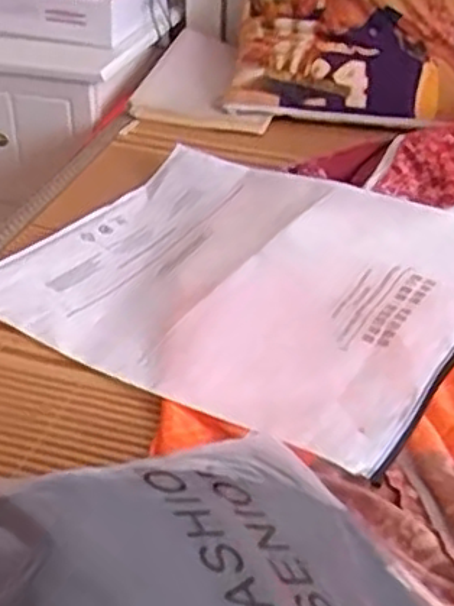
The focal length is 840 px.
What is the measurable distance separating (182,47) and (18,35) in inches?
10.89

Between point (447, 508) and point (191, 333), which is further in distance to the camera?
point (191, 333)

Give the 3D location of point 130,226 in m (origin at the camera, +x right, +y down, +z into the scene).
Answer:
(-0.099, -0.079, 0.874)

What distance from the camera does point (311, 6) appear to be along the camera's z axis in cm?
122.1

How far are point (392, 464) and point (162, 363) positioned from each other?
0.196 meters

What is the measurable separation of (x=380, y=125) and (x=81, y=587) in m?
0.900

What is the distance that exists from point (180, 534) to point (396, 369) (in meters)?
0.346

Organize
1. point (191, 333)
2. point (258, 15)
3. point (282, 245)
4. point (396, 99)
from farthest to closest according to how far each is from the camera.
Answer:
point (258, 15) → point (396, 99) → point (282, 245) → point (191, 333)

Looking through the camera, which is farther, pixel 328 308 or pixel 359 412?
pixel 328 308

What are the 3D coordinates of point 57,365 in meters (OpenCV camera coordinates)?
(-0.135, 0.050, 0.676)

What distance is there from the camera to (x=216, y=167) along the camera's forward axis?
0.936 metres

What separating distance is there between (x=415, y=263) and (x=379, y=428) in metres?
0.214

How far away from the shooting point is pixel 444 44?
3.908 ft

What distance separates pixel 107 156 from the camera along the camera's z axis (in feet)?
3.510

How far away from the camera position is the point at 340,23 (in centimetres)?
119.2

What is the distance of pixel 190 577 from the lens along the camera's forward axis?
305 mm

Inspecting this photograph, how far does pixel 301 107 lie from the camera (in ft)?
3.624

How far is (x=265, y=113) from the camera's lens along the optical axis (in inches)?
43.58

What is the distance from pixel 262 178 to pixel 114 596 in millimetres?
663

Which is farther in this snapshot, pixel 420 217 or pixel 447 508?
pixel 420 217

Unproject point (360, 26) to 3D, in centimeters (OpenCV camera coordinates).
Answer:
(19.0, -39.2, 118.8)

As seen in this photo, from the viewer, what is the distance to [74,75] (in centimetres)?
116.8

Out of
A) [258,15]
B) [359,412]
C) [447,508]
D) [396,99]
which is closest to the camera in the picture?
[447,508]
